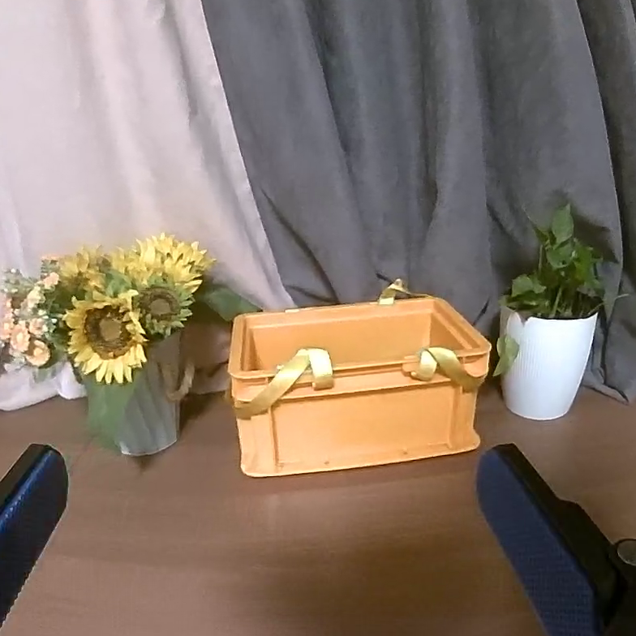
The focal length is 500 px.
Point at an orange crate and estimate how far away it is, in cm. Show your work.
Pixel: (358, 397)
Opposite edges: (229, 398), (488, 365)
Apparent span = √((488 − 229)² + (398 − 365)²) = 261 px
Real span ≈ 28.5 cm
Depth = focal length × real span / apparent span = 500 × 28.5 / 261 = 54.6 cm
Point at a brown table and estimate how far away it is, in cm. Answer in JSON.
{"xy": [277, 606], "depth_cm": 38.1}
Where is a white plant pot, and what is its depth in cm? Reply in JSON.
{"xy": [549, 363], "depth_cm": 56.0}
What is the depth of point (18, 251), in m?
0.670
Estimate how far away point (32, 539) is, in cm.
8.3
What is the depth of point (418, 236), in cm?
69.2
